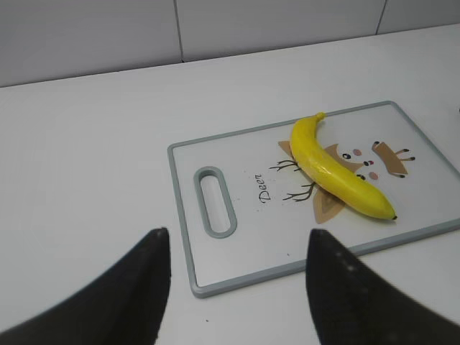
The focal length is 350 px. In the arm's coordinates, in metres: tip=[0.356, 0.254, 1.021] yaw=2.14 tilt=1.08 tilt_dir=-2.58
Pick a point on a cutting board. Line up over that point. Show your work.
Cutting board: pixel (249, 208)
Spot straight below the gripper: below the picture
Error right in the picture: about 0.024 m
Error up in the picture: about 0.196 m
Picture right, in the arm's axes = (cos(yaw), sin(yaw)) = (cos(2.14), sin(2.14)) = (-0.539, 0.842)
Picture up, in the arm's axes = (-sin(yaw), cos(yaw)) = (-0.842, -0.539)
Move = error right * picture right + error up * picture up = 0.024 * (-0.539, 0.842) + 0.196 * (-0.842, -0.539) = (-0.178, -0.085) m
Goal = tip + move = (0.356, 0.254) + (-0.178, -0.085) = (0.178, 0.169) m
Distance to move = sqrt((-0.178)^2 + (-0.085)^2) = 0.197 m
Lined up to begin with (within 0.02 m)? 0.197 >= 0.02, so no
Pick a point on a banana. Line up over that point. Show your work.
Banana: pixel (333, 176)
Spot straight below the gripper: below the picture
Error right in the picture: about 0.124 m
Error up in the picture: about 0.218 m
Picture right, in the arm's axes = (cos(yaw), sin(yaw)) = (cos(2.14), sin(2.14)) = (-0.539, 0.842)
Picture up, in the arm's axes = (-sin(yaw), cos(yaw)) = (-0.842, -0.539)
Move = error right * picture right + error up * picture up = 0.124 * (-0.539, 0.842) + 0.218 * (-0.842, -0.539) = (-0.250, -0.013) m
Goal = tip + move = (0.356, 0.254) + (-0.250, -0.013) = (0.106, 0.241) m
Distance to move = sqrt((-0.250)^2 + (-0.013)^2) = 0.250 m
Lined up to begin with (within 0.02 m)? 0.250 >= 0.02, so no
